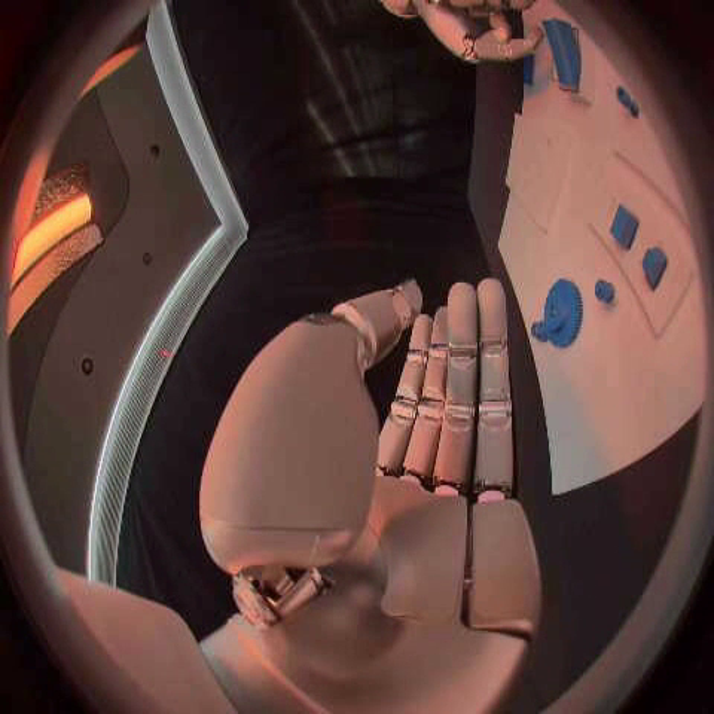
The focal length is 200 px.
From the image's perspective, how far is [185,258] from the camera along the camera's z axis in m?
1.018

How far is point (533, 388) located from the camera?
0.230 metres

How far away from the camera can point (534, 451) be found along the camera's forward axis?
206mm

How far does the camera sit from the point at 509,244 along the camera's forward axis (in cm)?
29.6

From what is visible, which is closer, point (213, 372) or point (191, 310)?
point (213, 372)

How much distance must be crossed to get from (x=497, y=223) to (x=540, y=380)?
330mm

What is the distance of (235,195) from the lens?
1331mm

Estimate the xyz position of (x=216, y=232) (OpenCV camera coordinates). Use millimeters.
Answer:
(-1102, -767, 1205)

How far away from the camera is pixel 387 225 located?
0.722 metres

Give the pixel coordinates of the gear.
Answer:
[563, 311]

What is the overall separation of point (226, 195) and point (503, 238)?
195.8cm

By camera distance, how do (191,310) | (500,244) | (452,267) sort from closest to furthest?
1. (500,244)
2. (452,267)
3. (191,310)

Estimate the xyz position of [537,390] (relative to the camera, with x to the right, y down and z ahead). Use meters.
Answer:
(0.251, 0.038, 0.217)

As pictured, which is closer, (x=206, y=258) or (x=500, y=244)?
(x=500, y=244)

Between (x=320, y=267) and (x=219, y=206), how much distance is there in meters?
1.330

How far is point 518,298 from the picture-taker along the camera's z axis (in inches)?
10.91

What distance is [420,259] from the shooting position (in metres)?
0.590

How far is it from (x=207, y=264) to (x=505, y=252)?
161.0 cm
